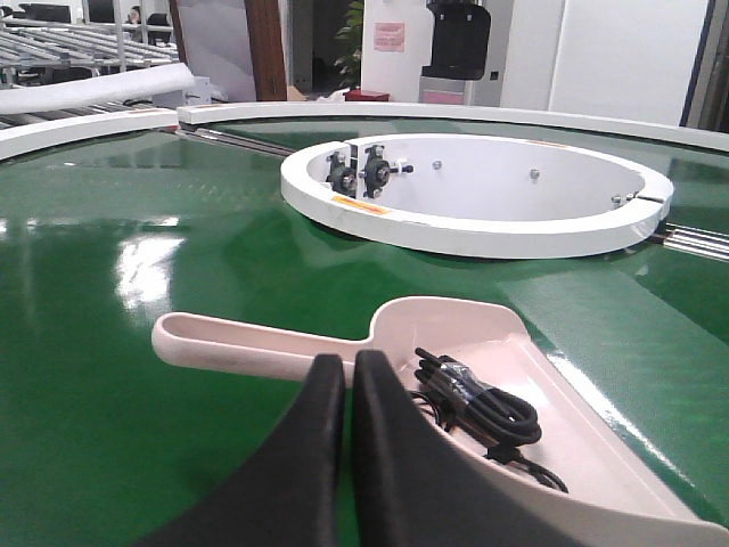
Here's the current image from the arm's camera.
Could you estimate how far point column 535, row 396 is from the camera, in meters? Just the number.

0.403

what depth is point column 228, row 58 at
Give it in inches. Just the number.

79.4

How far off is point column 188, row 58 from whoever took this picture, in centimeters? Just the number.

216.0

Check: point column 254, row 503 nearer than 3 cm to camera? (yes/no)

No.

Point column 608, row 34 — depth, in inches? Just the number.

128.7

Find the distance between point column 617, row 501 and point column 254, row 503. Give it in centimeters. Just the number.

31.3

